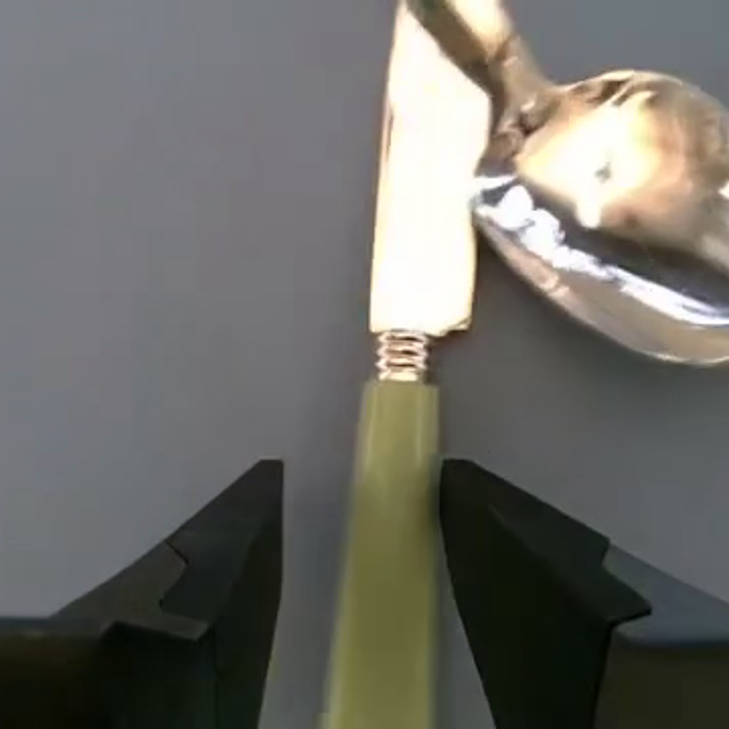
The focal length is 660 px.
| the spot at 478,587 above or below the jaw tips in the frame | Below |
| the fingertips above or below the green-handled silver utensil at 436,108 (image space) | Below |
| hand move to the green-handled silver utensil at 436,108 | 0.014 metres right / 0.059 metres up / 0.026 metres forward |
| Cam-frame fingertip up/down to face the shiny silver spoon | Up |
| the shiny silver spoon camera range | 0.098 metres |
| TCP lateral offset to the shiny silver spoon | 0.041 metres right |
